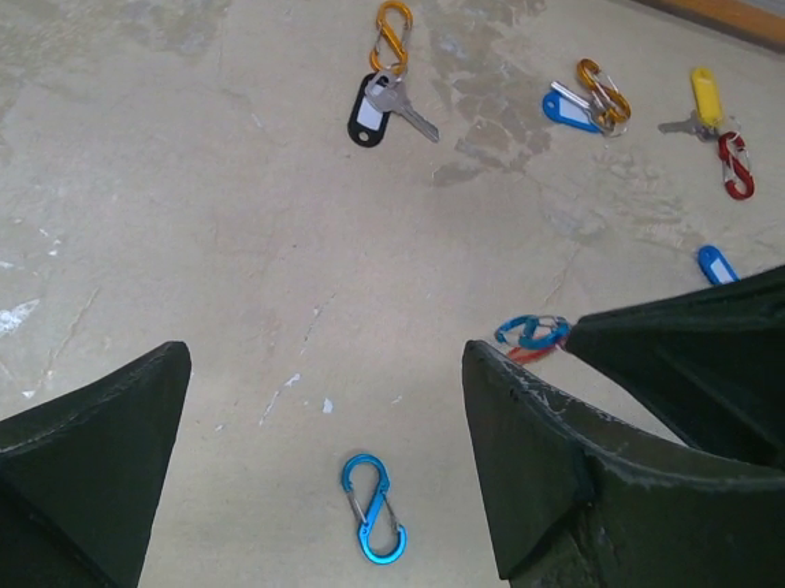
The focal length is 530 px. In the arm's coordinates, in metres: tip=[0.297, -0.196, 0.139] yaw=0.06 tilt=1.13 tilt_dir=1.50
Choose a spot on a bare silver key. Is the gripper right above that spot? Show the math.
Bare silver key: pixel (389, 99)
Spot straight below the gripper: (267, 382)
Error right in the picture ≈ 0.063 m
Error up in the picture ≈ 0.164 m
Picture right, in the arm's axes = (cos(yaw), sin(yaw)) = (cos(0.06), sin(0.06)) = (0.998, 0.060)
Picture up, in the arm's axes = (-sin(yaw), cos(yaw)) = (-0.060, 0.998)
Move = error right × picture right + error up × picture up = 0.063 × (0.998, 0.060) + 0.164 × (-0.060, 0.998) = (0.053, 0.167) m
Goal = tip + move = (0.297, -0.196) + (0.053, 0.167) = (0.350, -0.029) m
Distance to move = √(0.053² + 0.167²) = 0.175 m
Lined up (within 0.02 m)? 0.175 ≥ 0.02, so no
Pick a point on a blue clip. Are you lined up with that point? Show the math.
Blue clip: pixel (367, 518)
Spot straight below the gripper: (267, 382)
Error right in the picture ≈ 0.050 m
Error up in the picture ≈ -0.064 m
Picture right, in the arm's axes = (cos(yaw), sin(yaw)) = (cos(0.06), sin(0.06)) = (0.998, 0.060)
Picture up, in the arm's axes = (-sin(yaw), cos(yaw)) = (-0.060, 0.998)
Move = error right × picture right + error up × picture up = 0.050 × (0.998, 0.060) + (-0.064) × (-0.060, 0.998) = (0.054, -0.061) m
Goal = tip + move = (0.297, -0.196) + (0.054, -0.061) = (0.351, -0.257) m
Distance to move = √(0.054² + (-0.061)²) = 0.081 m
Lined up (within 0.02 m)? 0.081 ≥ 0.02, so no
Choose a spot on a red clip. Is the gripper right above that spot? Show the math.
Red clip: pixel (732, 144)
Spot straight below the gripper: (267, 382)
Error right in the picture ≈ 0.330 m
Error up in the picture ≈ 0.175 m
Picture right, in the arm's axes = (cos(yaw), sin(yaw)) = (cos(0.06), sin(0.06)) = (0.998, 0.060)
Picture up, in the arm's axes = (-sin(yaw), cos(yaw)) = (-0.060, 0.998)
Move = error right × picture right + error up × picture up = 0.330 × (0.998, 0.060) + 0.175 × (-0.060, 0.998) = (0.319, 0.194) m
Goal = tip + move = (0.297, -0.196) + (0.319, 0.194) = (0.616, -0.002) m
Distance to move = √(0.319² + 0.194²) = 0.373 m
Lined up (within 0.02 m)? 0.373 ≥ 0.02, so no
